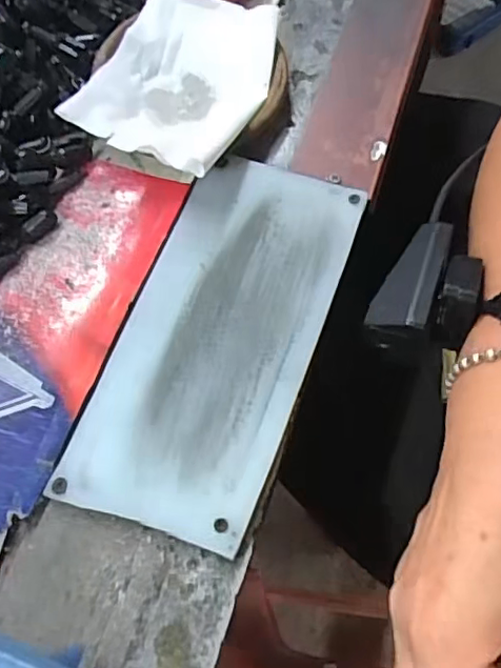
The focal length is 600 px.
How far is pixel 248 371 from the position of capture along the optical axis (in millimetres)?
296

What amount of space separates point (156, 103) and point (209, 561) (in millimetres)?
253

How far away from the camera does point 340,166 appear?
0.34 m

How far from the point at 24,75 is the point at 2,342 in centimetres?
15.4

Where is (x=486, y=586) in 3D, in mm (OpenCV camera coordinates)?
(83, 88, 214)

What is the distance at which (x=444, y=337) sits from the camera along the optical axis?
283 mm

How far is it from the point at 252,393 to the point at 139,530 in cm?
8.0

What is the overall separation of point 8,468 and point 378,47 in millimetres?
320

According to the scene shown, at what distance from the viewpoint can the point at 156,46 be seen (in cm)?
35.2

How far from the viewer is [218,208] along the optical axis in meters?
0.33

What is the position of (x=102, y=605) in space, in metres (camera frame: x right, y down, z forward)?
(-0.064, 0.117, 0.271)

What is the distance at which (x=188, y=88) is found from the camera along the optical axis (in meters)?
0.35

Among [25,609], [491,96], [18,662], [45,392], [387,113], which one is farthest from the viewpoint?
[491,96]

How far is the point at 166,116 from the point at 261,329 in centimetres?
14.6

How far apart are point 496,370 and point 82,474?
19.0 centimetres

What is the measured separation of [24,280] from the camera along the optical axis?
0.33 m

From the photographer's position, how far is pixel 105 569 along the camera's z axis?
0.28 metres

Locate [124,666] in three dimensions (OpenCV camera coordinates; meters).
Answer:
(-0.053, 0.139, 0.264)

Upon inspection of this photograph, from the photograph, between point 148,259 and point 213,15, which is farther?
point 213,15

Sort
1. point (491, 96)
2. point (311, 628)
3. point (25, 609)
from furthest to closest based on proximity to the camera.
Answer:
point (491, 96) > point (311, 628) > point (25, 609)

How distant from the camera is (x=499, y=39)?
117.9cm

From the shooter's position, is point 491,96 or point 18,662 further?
point 491,96
